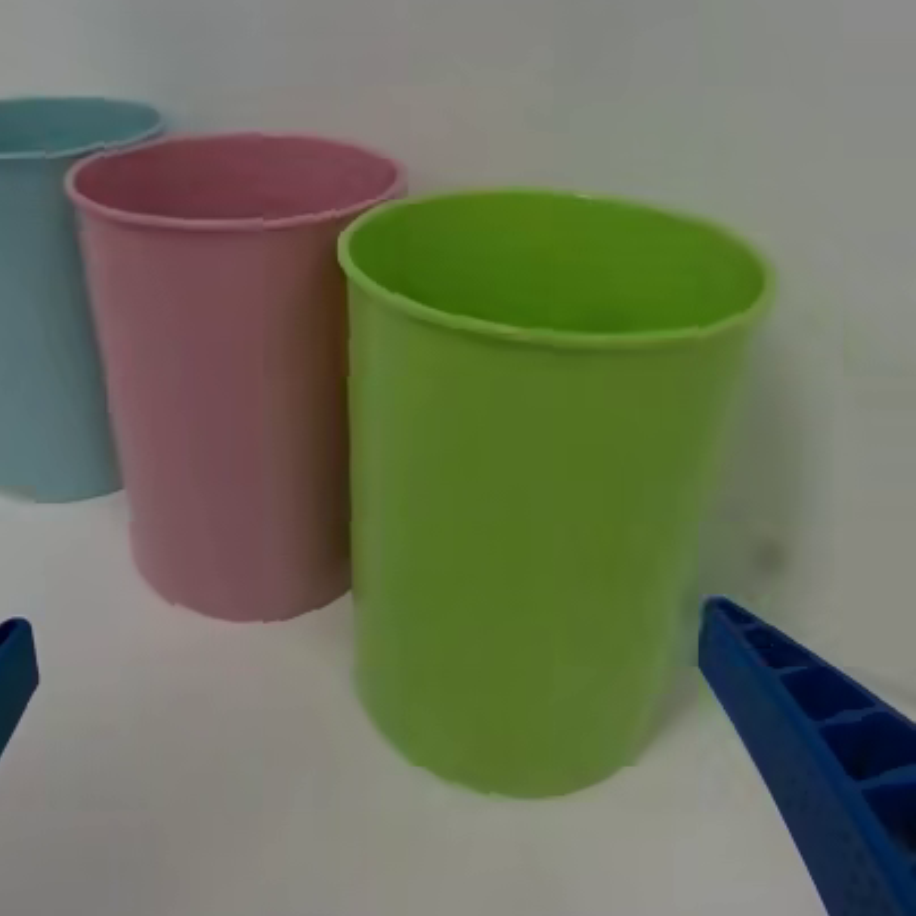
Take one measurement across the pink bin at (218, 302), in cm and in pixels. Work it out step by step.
Actual span ~ 26.5 cm
Edges: (235, 134), (235, 620)
Apparent span = 620 - 134 = 486 px
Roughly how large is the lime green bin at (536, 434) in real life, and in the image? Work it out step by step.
Actual span ~ 25.9 cm
Edges: (552, 192), (575, 788)
Apparent span = sqrt((575 - 552)**2 + (788 - 192)**2) = 596 px
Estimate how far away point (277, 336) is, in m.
0.389
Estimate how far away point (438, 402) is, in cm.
30.0
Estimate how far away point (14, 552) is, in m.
0.514
